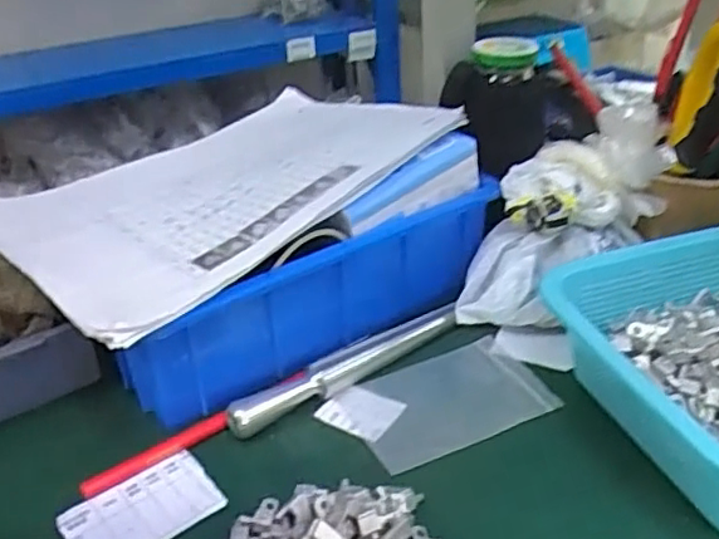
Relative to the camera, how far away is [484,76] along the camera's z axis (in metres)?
0.523

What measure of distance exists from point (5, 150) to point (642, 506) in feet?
7.464

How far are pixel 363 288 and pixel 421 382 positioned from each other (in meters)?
0.073

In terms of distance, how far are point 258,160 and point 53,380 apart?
0.220 meters

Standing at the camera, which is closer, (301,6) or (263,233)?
(263,233)

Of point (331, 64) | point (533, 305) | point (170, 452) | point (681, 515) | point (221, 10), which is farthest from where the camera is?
point (221, 10)

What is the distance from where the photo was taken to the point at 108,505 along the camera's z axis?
0.399 m

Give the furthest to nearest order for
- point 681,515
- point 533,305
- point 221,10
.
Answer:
1. point 221,10
2. point 533,305
3. point 681,515

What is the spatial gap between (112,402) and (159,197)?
15.0 centimetres

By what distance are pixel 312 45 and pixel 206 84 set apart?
1.067ft

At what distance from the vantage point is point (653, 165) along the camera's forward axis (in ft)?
1.548

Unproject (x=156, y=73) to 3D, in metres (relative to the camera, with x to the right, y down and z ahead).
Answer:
(-0.561, -0.541, 2.009)

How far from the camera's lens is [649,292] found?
468mm

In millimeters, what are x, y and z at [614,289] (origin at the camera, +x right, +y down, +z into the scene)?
(161, 13, 462)

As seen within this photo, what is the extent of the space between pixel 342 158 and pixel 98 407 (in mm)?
233

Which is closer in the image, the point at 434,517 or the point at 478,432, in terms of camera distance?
the point at 434,517

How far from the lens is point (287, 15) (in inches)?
86.22

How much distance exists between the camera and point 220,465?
16.82 inches

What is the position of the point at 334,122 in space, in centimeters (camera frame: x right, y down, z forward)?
(-2.0, -12.3, 60.7)

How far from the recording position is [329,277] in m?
0.461

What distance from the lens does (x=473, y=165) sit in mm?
515

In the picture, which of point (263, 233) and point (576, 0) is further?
point (576, 0)

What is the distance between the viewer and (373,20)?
6.065 ft
